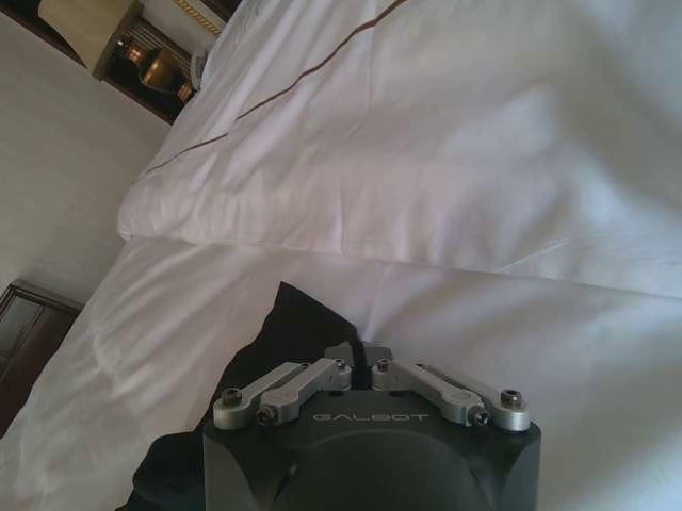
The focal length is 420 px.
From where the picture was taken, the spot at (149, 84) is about 2.103 m away.
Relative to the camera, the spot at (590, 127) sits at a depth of 0.177 m.
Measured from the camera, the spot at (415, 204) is 0.244 m away.
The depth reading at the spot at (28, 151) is 2.814 m.
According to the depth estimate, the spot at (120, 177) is 3.123 m from the camera.
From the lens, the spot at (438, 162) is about 0.232 m away.
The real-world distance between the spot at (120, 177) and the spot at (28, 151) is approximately 0.580 m.
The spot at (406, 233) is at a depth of 0.251 m.
